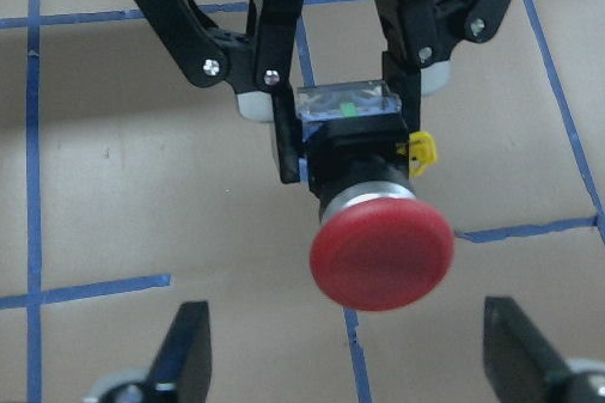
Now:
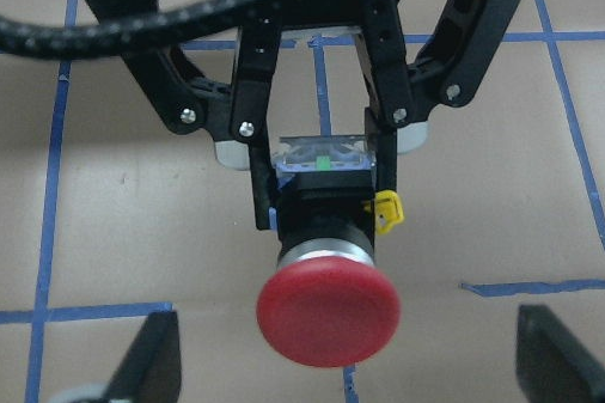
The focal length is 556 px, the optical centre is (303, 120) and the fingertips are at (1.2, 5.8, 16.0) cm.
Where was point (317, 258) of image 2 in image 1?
[368, 201]
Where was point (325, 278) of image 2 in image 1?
[382, 219]
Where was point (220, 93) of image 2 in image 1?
[240, 43]
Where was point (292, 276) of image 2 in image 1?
[347, 222]
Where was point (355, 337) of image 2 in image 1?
[411, 279]
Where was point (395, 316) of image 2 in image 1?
[449, 254]
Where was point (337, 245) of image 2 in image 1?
[384, 187]
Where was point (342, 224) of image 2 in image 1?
[382, 167]
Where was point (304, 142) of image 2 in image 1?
[323, 91]
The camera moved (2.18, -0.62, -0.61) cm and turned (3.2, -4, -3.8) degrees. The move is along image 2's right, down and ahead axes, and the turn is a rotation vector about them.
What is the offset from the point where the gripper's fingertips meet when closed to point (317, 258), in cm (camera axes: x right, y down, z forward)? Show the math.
In image 1: (368, 201)
Lens distortion: small
Corrected for the turn = (368, 201) rotated by (-3.2, 4, 3.8) degrees = (402, 240)
Disparity in x = 402 − 317 = 85 px
Pixels from centre = 402 − 303 = 99 px
Depth = (focal length × move right − pixels from centre × move ahead) ÷ disparity = (556 × 2.18 − 99 × (-0.61)) ÷ 85 = (1212.08 − (-60.39)) ÷ 85 = 1272.47 ÷ 85 = 15.0 cm
Right of the camera = (x − centre x) × depth ÷ focal length = (317 − 303) × 15.0 ÷ 556 = 0.4 cm
Down from the camera = (y − centre y) × depth ÷ focal length = (258 − 120) × 15.0 ÷ 556 = 3.7 cm
From the fingertips = (right, down, depth) − fingertips = (0.4, 3.7, 15.0) − (1.2, 5.8, 16.0) = (-0.8, -2.1, -1.0) cm
Would the fingertips close on that exact spot? no
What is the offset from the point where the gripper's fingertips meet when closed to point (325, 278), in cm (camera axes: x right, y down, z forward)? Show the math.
In image 1: (382, 219)
Lens distortion: small
Corrected for the turn = (382, 219) rotated by (-3.2, 4, 3.8) degrees = (415, 259)
Disparity in x = 415 − 325 = 90 px
Pixels from centre = 415 − 303 = 112 px
Depth = (focal length × move right − pixels from centre × move ahead) ÷ disparity = (556 × 2.18 − 112 × (-0.61)) ÷ 90 = (1212.08 − (-68.32)) ÷ 90 = 1280.4 ÷ 90 = 14.2 cm
Right of the camera = (x − centre x) × depth ÷ focal length = (325 − 303) × 14.2 ÷ 556 = 0.6 cm
Down from the camera = (y − centre y) × depth ÷ focal length = (278 − 120) × 14.2 ÷ 556 = 4.0 cm
From the fingertips = (right, down, depth) − fingertips = (0.6, 4.0, 14.2) − (1.2, 5.8, 16.0) = (-0.6, -1.8, -1.8) cm
Would the fingertips close on that exact spot? no
